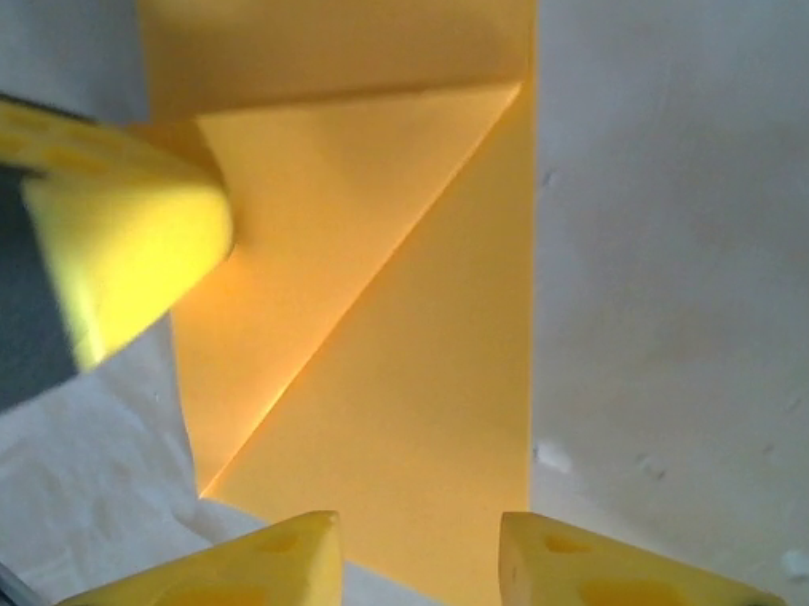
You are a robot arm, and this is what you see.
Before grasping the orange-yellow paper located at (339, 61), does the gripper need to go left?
yes
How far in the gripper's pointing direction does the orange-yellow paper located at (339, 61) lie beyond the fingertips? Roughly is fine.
0.05 m
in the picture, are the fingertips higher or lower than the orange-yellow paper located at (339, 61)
lower
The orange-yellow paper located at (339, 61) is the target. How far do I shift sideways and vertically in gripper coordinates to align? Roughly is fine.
left: 0.01 m, up: 0.06 m
